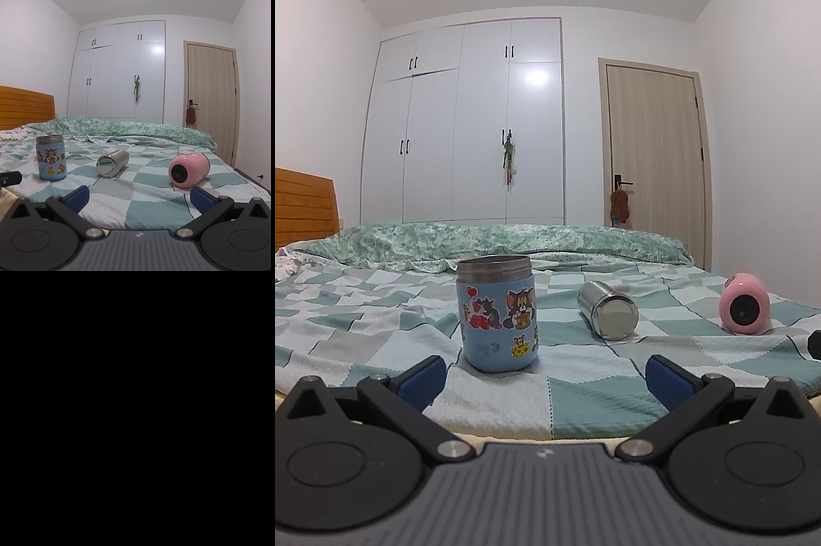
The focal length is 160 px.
Guess how far the pink cup at <189, 169> is from the lens.
1. 60 cm
2. 187 cm
3. 106 cm
4. 34 cm
4

What distance separates the pink cup at <189, 169> from the door at <210, 87>?
1. 352 cm
2. 226 cm
3. 145 cm
2

What's the camera depth reading for the wardrobe at <119, 73>?
1. 125 cm
2. 245 cm
2

I want the one farther from the camera, the steel cup at <112, 163> or the door at <210, 87>.
1. the steel cup
2. the door
2

Now determine: the surface at <125, 90> or the bedspread at <150, 200>, which is farther from the camera?
1. the surface at <125, 90>
2. the bedspread at <150, 200>
1

Need to know the nearer one: the surface at <253, 166> or the surface at <79, 63>.
1. the surface at <253, 166>
2. the surface at <79, 63>
1

Check whether the distance from the camera to the surface at <232, 147> is below 140 cm.
1. Yes
2. No
2

